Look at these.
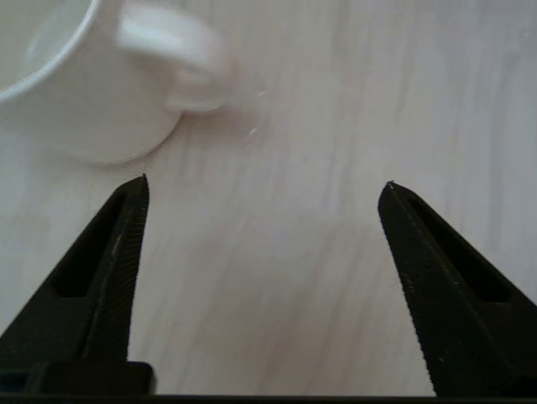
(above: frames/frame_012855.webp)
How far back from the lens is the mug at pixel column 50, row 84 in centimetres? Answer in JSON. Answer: {"answer_cm": 11.7}
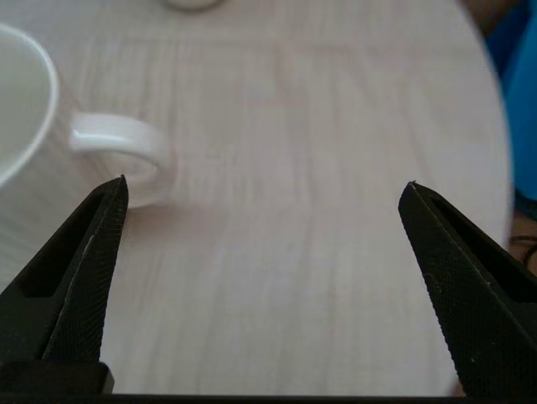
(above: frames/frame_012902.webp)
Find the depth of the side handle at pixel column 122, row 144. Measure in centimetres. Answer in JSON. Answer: {"answer_cm": 14.3}
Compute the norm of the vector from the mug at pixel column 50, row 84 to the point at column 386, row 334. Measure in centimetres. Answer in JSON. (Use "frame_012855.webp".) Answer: {"answer_cm": 17.6}
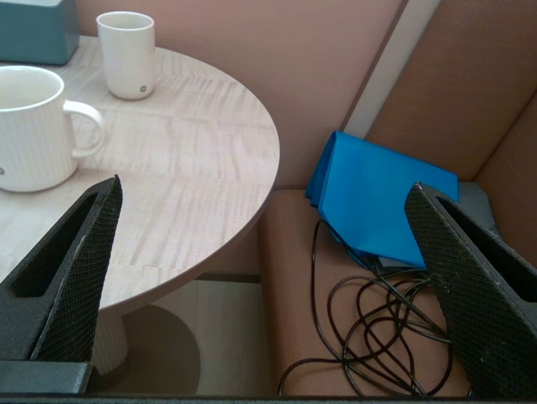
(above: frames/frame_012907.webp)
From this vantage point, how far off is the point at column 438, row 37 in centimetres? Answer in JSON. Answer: {"answer_cm": 65.0}
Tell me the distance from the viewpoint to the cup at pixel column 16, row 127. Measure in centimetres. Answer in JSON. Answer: {"answer_cm": 28.9}
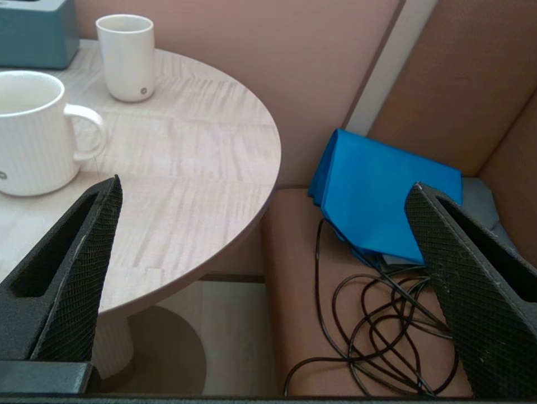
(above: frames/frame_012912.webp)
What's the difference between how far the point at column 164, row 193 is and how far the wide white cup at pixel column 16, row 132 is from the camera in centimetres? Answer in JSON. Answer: {"answer_cm": 8.8}
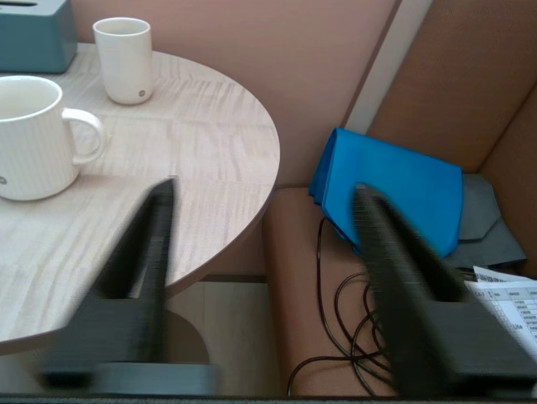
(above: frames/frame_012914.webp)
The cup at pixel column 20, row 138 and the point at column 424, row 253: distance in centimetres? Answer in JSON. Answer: {"answer_cm": 33.3}
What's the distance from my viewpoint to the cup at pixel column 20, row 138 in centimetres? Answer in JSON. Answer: {"answer_cm": 29.5}
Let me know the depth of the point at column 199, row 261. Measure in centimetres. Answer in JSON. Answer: {"answer_cm": 31.6}
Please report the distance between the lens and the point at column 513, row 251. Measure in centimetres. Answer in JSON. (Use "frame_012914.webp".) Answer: {"answer_cm": 71.0}
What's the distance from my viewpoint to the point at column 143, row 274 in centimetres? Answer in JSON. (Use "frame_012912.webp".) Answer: {"answer_cm": 29.8}
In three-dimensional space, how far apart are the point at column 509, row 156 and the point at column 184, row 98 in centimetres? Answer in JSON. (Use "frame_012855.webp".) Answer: {"answer_cm": 15.8}
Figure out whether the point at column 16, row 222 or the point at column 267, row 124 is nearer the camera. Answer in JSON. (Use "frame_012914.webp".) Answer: {"answer": "point at column 16, row 222"}
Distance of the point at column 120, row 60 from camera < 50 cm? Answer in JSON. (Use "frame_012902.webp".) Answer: {"answer": true}
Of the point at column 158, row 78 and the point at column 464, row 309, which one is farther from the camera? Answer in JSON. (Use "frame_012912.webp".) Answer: {"answer": "point at column 158, row 78"}
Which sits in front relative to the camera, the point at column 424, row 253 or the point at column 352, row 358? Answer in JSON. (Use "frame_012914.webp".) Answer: {"answer": "point at column 424, row 253"}
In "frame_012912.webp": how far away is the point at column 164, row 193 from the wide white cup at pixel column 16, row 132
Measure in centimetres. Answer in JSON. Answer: {"answer_cm": 14.6}
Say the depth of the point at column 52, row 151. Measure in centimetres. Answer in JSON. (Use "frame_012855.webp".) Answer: {"answer_cm": 20.2}
